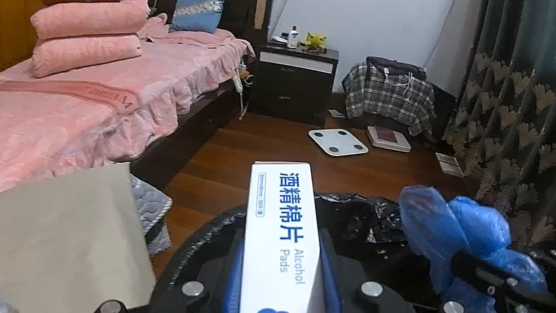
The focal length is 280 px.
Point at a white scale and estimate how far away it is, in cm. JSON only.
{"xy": [339, 141], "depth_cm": 163.1}
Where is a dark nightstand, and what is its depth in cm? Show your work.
Location: (294, 78)
Endpoints: (254, 75), (332, 89)
Apparent size = √((332 - 254)² + (89 - 75)²) = 79 px
Physical size ≈ 50.4 cm
Distance = focal length · physical size / apparent size = 280 · 50.4 / 79 = 178.6 cm
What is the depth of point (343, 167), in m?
1.421
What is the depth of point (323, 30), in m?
1.789
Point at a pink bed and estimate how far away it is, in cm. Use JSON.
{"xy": [56, 110], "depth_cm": 62.8}
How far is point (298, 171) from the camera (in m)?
0.136
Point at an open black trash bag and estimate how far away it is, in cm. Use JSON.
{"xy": [209, 240], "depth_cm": 27.9}
